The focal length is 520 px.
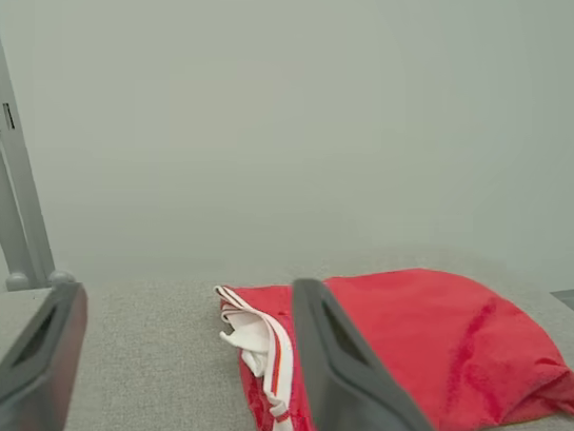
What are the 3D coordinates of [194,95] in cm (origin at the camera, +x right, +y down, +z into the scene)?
(-12.6, -16.3, 71.1)

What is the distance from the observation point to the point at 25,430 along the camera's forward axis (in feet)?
0.23

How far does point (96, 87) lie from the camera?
26.52 inches

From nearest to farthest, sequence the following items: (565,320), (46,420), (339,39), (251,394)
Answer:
(46,420) → (251,394) → (565,320) → (339,39)

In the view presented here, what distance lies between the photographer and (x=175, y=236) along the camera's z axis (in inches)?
30.97

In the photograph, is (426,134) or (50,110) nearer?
(50,110)

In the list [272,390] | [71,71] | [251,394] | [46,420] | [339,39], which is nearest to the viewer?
[46,420]

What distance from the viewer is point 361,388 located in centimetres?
8.3

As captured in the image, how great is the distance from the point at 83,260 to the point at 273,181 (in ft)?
1.04

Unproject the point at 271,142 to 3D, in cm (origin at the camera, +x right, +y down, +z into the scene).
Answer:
(-2.4, -10.3, 76.6)

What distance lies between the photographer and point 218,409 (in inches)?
12.66

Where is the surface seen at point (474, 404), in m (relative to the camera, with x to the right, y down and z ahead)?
(0.108, 0.112, 0.326)

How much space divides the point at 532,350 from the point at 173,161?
0.52 metres

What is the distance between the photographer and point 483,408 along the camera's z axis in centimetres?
32.6

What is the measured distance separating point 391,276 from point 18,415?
38.1 centimetres

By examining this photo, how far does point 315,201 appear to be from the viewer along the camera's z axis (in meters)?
0.82

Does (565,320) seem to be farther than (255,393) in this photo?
Yes

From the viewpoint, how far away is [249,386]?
340 millimetres

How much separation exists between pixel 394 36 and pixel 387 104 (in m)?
0.09

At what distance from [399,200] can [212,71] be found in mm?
352

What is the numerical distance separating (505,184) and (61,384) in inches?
35.14

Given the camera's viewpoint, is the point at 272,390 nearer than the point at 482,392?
Yes

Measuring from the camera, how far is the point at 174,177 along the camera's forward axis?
749mm
